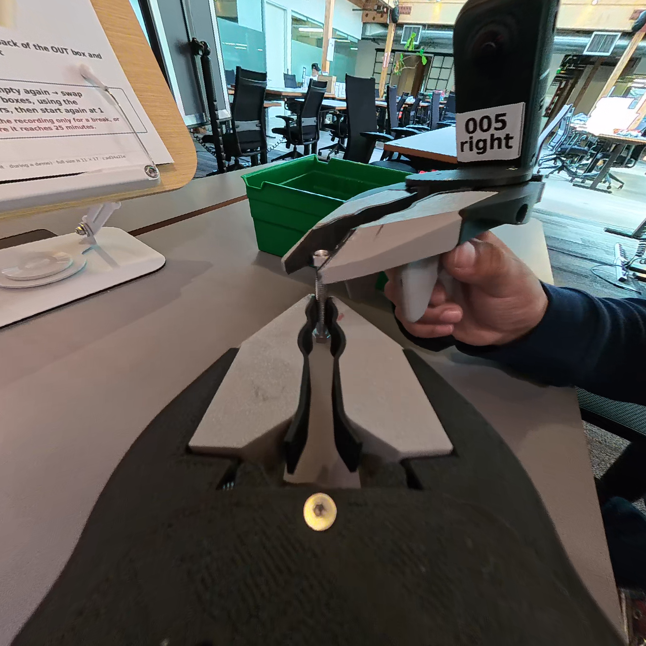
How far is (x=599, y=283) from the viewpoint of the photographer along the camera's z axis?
6.799 feet

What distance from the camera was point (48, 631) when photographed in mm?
40

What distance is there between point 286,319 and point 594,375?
0.286m

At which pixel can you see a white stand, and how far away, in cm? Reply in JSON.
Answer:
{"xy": [128, 252], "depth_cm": 36.7}

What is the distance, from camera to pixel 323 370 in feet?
0.823

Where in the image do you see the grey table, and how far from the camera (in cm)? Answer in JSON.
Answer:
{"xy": [105, 367], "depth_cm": 23.1}

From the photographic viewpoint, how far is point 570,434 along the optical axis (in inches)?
8.79

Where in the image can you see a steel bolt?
(320,290)

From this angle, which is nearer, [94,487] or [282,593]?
[282,593]

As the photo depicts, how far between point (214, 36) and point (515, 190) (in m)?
1.011

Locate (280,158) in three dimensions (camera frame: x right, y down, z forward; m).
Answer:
(-0.597, -2.283, 3.772)

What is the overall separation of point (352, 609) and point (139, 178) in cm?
33.2

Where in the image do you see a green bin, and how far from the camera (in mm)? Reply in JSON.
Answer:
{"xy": [279, 209], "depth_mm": 345}

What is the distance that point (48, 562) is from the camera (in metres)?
0.140

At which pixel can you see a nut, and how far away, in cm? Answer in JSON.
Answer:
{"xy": [320, 256], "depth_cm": 11.3}

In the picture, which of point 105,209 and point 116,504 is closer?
point 116,504

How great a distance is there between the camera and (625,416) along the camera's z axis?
0.322 metres

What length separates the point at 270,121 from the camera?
472.8cm

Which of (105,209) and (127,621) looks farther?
(105,209)

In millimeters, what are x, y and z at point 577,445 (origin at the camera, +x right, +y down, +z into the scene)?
(203, 98, 216)

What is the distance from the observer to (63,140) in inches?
8.93

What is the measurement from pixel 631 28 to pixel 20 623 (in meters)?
9.017
